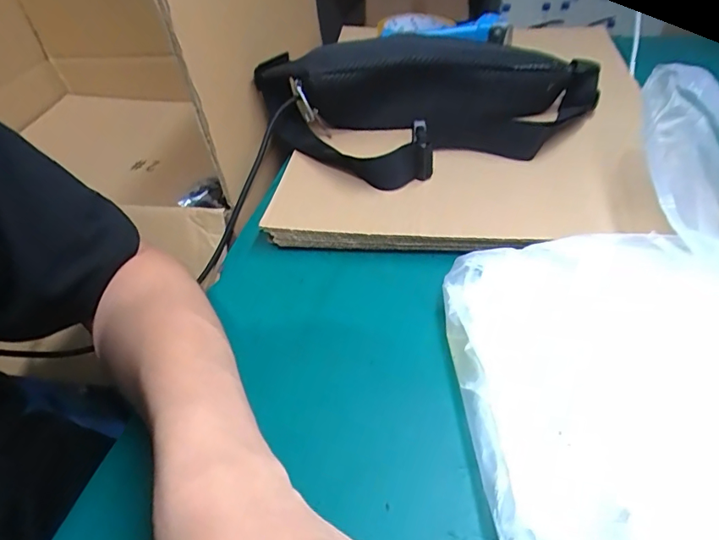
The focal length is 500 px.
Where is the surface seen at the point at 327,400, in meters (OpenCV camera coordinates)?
(-0.022, 0.089, 0.339)

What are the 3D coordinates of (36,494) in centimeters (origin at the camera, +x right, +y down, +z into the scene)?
(-23.5, 16.4, 36.2)

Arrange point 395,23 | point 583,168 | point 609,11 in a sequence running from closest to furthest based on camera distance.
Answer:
point 583,168 → point 395,23 → point 609,11

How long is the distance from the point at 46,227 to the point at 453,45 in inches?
16.43

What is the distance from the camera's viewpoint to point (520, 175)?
0.478 m

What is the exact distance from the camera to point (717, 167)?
356mm

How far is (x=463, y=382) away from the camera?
0.310 m

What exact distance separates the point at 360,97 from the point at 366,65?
0.116 feet

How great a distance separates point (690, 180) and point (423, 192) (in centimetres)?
21.5

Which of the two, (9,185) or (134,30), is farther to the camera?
(134,30)

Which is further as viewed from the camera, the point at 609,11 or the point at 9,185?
the point at 609,11

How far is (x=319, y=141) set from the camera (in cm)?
53.4

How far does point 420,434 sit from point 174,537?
17.2cm

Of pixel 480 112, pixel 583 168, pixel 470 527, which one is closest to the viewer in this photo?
pixel 470 527

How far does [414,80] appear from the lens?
19.39 inches

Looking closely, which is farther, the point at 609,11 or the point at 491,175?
the point at 609,11

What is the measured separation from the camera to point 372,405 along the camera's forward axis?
33.0 cm

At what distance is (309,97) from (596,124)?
11.23 inches

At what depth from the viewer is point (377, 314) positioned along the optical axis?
1.259 ft

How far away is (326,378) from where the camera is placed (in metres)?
0.353

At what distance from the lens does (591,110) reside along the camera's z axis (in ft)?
1.740

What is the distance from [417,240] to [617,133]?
0.234 m

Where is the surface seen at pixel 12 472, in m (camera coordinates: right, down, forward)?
(-0.261, 0.152, 0.372)
